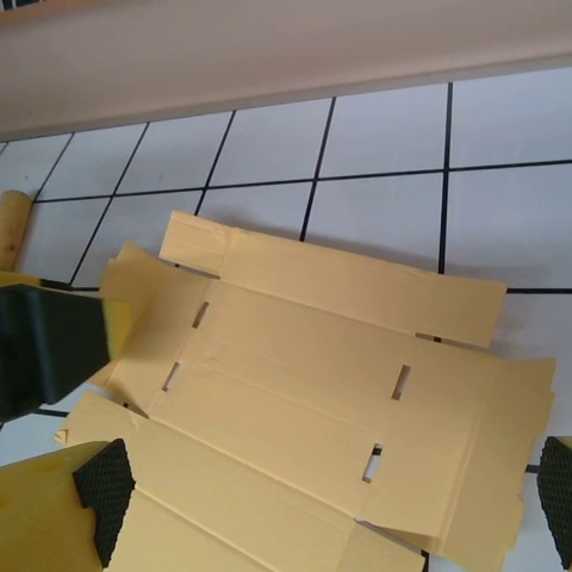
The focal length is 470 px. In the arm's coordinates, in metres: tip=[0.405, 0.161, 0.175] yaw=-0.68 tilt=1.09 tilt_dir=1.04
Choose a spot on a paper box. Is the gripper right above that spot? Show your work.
Paper box: pixel (263, 378)
Spot straight below the gripper: (426, 550)
Gap right in the image ≈ -0.086 m
Gap up in the image ≈ 0.097 m
Image right, in the arm's axes = (cos(yaw), sin(yaw)) = (cos(-0.68), sin(-0.68)) = (0.778, -0.629)
Image up, in the arm's axes = (-sin(yaw), cos(yaw)) = (0.629, 0.778)
Move = gap right × image right + gap up × image up = -0.086 × (0.778, -0.629) + 0.097 × (0.629, 0.778) = (-0.006, 0.130) m
Target = tip + move = (0.405, 0.161) + (-0.006, 0.130) = (0.399, 0.291) m
Length of the move = √((-0.006)² + 0.130²) = 0.130 m
Lined up (within 0.02 m)? 0.130 ≥ 0.02, so no
